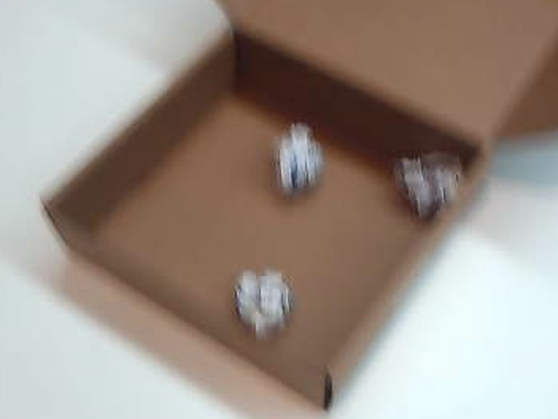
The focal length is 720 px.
lens-to-pixel <283, 237> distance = 48.7 cm
pixel <294, 184> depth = 49.2 cm
pixel <404, 176> depth estimate = 47.9 cm
pixel <279, 105>–pixel <283, 237> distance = 11.1 cm
spatial distance pixel <294, 184> to pixel <115, 284> = 13.5 cm
pixel <380, 29> depth estimate = 49.5 cm
pixel <15, 175> depth (from camera) = 52.4 cm
pixel <279, 105> camera depth = 54.2 cm
